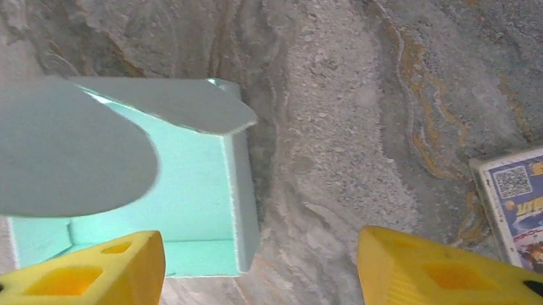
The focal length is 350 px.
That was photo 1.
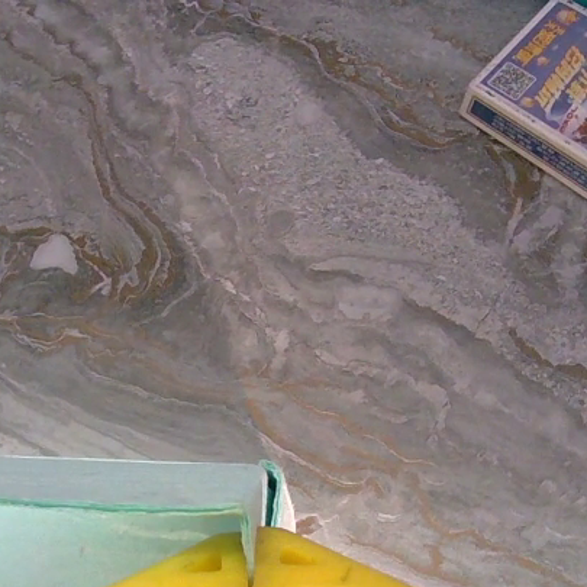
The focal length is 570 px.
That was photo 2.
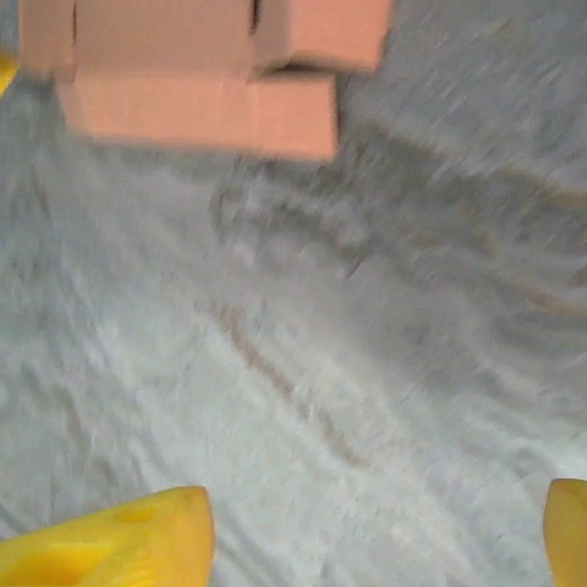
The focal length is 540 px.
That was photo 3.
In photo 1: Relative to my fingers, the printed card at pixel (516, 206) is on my right.
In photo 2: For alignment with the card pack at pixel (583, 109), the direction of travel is right.
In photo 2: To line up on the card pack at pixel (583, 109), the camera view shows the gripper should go up.
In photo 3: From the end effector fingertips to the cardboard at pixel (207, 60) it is 24.4 cm.
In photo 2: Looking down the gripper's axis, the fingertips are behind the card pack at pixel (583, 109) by 16.6 cm.
